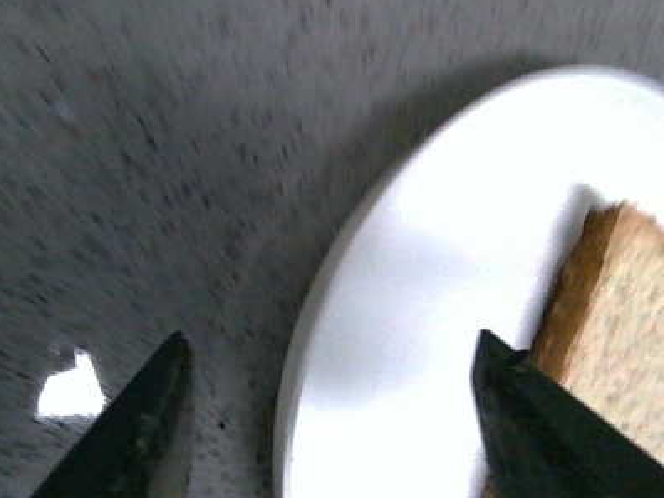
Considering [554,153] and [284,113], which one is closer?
[284,113]

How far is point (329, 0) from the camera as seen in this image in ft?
0.512

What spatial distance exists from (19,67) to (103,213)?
3.1 centimetres

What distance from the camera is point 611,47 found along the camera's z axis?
0.215 meters

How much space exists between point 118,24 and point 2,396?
2.95 inches

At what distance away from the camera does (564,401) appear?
0.086 m

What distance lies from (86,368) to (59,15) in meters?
0.068

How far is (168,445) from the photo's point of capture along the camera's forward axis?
0.080m

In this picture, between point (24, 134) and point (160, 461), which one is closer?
point (160, 461)

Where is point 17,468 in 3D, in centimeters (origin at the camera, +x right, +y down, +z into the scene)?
(-5.9, 4.1, 12.1)

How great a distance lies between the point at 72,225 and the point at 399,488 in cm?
10.2

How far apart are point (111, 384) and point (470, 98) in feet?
0.385

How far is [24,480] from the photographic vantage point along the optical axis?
12.2 cm

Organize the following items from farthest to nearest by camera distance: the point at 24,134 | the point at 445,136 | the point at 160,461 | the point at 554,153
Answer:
1. the point at 554,153
2. the point at 445,136
3. the point at 24,134
4. the point at 160,461

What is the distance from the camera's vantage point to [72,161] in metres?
0.124

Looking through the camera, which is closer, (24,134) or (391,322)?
(24,134)

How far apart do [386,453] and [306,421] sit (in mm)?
26

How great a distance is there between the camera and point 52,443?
0.125 meters

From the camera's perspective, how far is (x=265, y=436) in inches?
5.94

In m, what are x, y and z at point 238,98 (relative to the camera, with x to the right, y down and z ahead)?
(-0.020, -0.033, 0.144)

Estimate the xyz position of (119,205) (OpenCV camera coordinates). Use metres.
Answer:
(-0.042, -0.009, 0.130)

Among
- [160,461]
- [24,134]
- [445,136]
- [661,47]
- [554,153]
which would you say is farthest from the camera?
[661,47]

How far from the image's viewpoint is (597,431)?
8.1 centimetres
